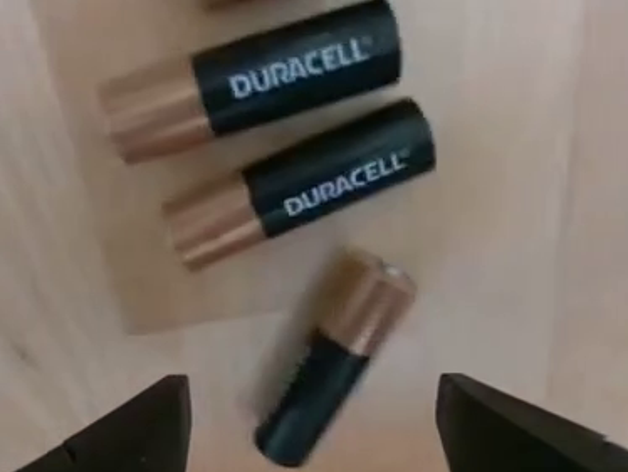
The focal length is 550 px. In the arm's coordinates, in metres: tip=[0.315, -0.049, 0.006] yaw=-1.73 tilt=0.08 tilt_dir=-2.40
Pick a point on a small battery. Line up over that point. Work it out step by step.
Small battery: at (375, 289)
Going straight down, the gripper lands at: (314, 390)
Error right in the picture: about 0.011 m
Error up in the picture: about 0.021 m
Picture right, in the arm's axes = (cos(yaw), sin(yaw)) = (cos(-1.73), sin(-1.73)) = (-0.159, -0.987)
Picture up, in the arm's axes = (-sin(yaw), cos(yaw)) = (0.987, -0.159)
Move = error right * picture right + error up * picture up = 0.011 * (-0.159, -0.987) + 0.021 * (0.987, -0.159) = (0.019, -0.014) m
New position = tip + move = (0.315, -0.049) + (0.019, -0.014) = (0.334, -0.063) m
Distance to move = sqrt(0.019^2 + (-0.014)^2) = 0.024 m
Lined up before the move (within 0.02 m)? 0.024 >= 0.02, so no
